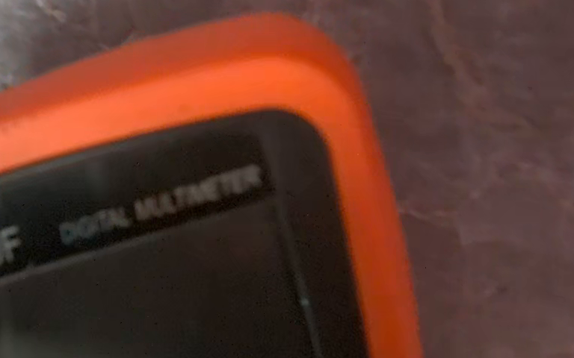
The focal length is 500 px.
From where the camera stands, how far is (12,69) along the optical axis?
0.090 m

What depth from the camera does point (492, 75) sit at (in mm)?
97

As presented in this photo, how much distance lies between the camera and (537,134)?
0.100 m

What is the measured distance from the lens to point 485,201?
103 mm

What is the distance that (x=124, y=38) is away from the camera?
0.296 ft

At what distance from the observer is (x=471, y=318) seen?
110 millimetres

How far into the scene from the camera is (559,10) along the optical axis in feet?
0.310

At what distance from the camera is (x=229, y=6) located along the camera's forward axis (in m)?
0.090

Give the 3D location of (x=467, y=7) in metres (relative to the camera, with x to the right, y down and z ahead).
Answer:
(0.028, -0.027, 0.093)

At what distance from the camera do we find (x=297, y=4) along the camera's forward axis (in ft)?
0.299

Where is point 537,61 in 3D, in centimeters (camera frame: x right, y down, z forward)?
(4.0, -1.8, 9.7)

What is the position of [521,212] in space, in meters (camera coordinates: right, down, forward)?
(0.041, 0.006, 0.104)

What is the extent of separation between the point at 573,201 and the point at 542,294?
0.018 m
